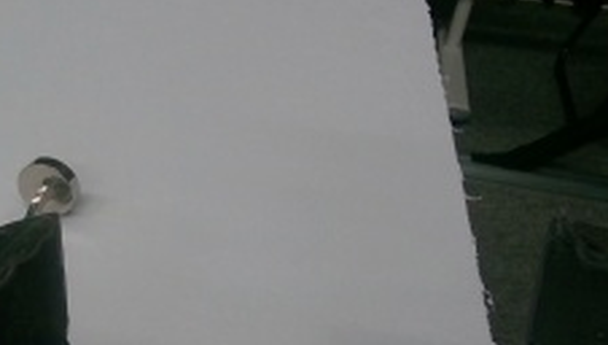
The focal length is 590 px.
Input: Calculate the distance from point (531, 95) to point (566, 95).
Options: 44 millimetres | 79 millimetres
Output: 79 millimetres
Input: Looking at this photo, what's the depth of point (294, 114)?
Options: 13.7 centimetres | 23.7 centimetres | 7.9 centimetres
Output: 23.7 centimetres
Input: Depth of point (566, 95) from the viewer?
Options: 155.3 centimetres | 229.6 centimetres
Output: 155.3 centimetres
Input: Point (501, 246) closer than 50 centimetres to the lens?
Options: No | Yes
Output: No
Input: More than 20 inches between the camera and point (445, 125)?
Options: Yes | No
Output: No
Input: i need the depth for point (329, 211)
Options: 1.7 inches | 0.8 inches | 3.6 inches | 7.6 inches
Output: 7.6 inches
